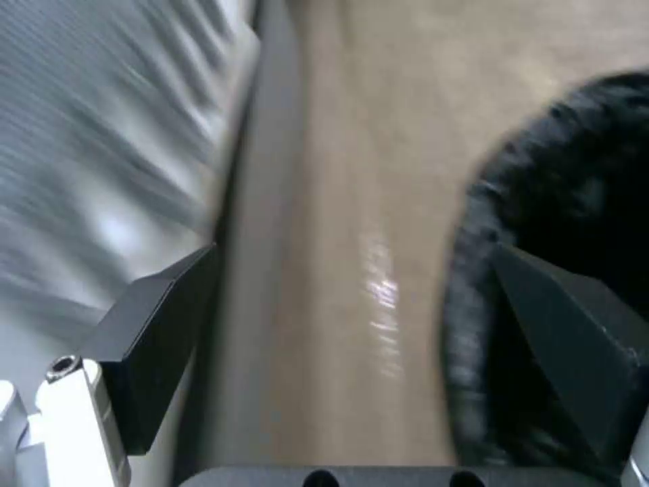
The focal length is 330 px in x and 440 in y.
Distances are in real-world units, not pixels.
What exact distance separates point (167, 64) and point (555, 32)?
71.1 centimetres

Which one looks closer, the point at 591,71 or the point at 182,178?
the point at 182,178

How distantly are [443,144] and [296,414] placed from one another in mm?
439

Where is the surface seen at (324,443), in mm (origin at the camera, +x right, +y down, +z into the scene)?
(-3, 204, 458)

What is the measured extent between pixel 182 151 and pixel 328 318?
0.324 meters

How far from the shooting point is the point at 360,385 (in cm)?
47.6

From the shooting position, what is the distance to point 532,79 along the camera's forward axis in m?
0.606

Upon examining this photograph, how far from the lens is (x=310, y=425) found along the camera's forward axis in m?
0.475

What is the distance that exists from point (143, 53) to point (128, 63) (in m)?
0.022

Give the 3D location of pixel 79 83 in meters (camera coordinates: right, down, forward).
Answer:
(-0.158, -0.078, 0.209)

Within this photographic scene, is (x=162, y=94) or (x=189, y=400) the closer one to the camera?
(x=162, y=94)

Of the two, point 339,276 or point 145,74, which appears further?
point 339,276

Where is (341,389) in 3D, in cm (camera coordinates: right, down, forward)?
(2.1, 15.7, 48.3)

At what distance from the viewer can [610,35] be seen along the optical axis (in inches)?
23.09

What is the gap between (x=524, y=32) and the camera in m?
0.670

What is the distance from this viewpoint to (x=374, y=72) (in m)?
0.801

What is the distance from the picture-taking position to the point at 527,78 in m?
0.612

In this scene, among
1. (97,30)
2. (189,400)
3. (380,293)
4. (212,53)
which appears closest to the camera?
(97,30)

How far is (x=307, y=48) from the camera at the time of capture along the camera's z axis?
0.978m

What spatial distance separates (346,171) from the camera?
682mm

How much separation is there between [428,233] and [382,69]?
392 mm

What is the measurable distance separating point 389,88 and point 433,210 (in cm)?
29.6

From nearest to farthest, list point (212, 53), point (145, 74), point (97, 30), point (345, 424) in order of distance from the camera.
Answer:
point (97, 30), point (145, 74), point (212, 53), point (345, 424)
